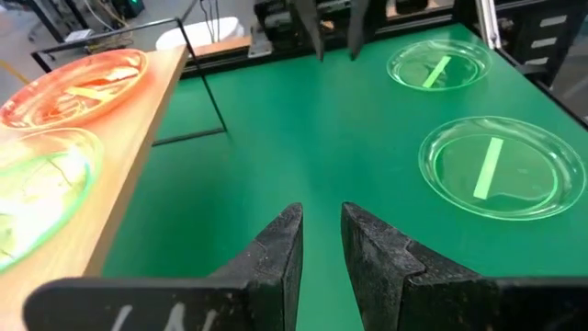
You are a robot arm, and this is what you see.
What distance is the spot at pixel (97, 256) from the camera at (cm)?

Approximately 18.7 centimetres.

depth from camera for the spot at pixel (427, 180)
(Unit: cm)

Approximately 34.8 centimetres.

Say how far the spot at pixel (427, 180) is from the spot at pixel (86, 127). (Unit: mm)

Approximately 366 millimetres.

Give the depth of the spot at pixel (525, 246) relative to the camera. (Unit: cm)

Approximately 27.6 centimetres.

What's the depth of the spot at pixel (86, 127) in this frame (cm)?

Approximately 28.5 centimetres.

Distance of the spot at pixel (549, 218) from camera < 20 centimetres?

No.

